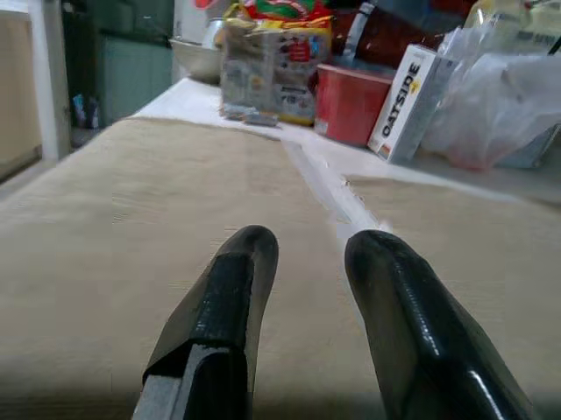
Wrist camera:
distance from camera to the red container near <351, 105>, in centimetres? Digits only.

41.4

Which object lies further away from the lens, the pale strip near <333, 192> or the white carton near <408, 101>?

white carton

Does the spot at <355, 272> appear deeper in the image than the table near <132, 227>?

No

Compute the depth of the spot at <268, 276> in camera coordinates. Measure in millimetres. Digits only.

93

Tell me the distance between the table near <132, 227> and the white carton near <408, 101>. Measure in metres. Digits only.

0.312

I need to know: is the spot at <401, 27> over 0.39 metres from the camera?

Yes

